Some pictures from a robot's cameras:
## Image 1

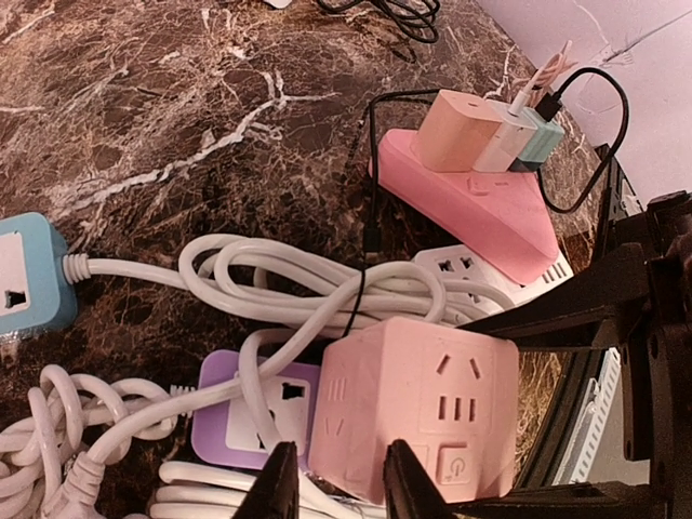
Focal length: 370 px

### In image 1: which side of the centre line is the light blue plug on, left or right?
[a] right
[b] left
b

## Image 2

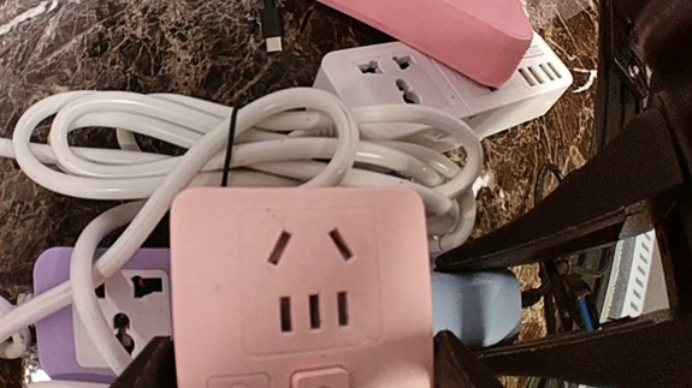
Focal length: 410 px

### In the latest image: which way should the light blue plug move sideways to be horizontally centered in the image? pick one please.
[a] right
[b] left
b

